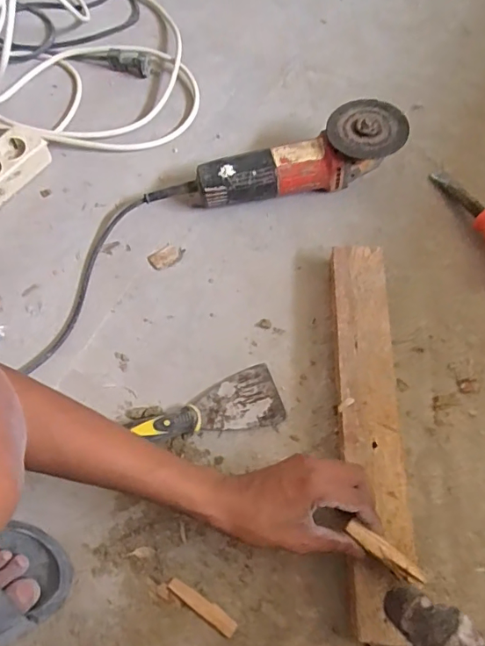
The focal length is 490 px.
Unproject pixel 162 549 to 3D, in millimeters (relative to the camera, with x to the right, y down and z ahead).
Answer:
(-79, 224, 488)

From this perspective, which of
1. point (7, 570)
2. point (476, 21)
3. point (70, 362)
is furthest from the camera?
point (476, 21)

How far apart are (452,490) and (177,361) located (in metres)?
0.325

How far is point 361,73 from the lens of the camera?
79.1cm

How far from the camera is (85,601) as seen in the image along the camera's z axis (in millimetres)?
471

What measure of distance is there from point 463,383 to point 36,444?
0.443 metres

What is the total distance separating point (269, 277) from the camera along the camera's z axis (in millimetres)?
627

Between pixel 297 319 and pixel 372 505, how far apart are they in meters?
0.242

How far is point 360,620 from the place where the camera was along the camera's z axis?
425 mm

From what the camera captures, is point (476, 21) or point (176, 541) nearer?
point (176, 541)

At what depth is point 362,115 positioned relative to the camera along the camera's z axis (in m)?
0.620

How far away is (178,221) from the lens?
0.664m

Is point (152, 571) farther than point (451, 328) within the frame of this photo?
No

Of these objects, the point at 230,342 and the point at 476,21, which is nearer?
the point at 230,342

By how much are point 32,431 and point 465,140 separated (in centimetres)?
68.9

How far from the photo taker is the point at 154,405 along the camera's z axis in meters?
0.555

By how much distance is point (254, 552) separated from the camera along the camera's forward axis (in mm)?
487

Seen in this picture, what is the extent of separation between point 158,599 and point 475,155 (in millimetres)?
687

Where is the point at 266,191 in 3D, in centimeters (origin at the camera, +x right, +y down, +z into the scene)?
(3.2, -17.2, 64.7)

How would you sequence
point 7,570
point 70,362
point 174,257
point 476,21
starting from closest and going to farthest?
point 7,570 < point 70,362 < point 174,257 < point 476,21

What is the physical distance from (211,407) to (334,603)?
0.224 meters

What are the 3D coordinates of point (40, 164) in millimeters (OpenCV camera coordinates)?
(-287, -226, 704)

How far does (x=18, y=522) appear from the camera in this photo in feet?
1.624
